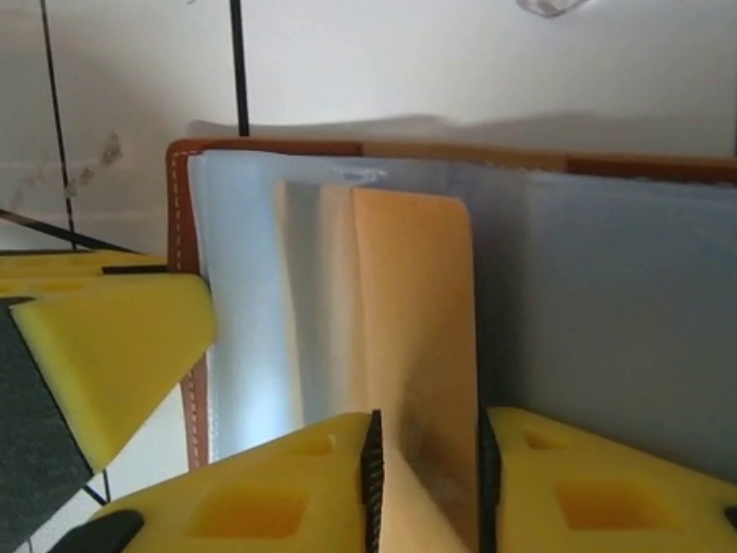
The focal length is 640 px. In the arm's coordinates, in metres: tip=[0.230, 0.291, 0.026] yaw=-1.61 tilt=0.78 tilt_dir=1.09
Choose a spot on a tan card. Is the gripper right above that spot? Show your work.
Tan card: at (414, 299)
Going straight down, the gripper lands at: (439, 439)
Gap right in the image ≈ -0.006 m
Gap up in the image ≈ 0.021 m
Image right, in the arm's axes = (cos(yaw), sin(yaw)) = (cos(-1.61), sin(-1.61)) = (-0.039, -0.999)
Image up, in the arm's axes = (-sin(yaw), cos(yaw)) = (0.999, -0.039)
Move = gap right * image right + gap up * image up = -0.006 * (-0.039, -0.999) + 0.021 * (0.999, -0.039) = (0.021, 0.005) m
New position = tip + move = (0.230, 0.291) + (0.021, 0.005) = (0.251, 0.296) m
Distance to move = sqrt(0.021^2 + 0.005^2) = 0.022 m
Lined up (within 0.02 m)? 0.022 >= 0.02, so no
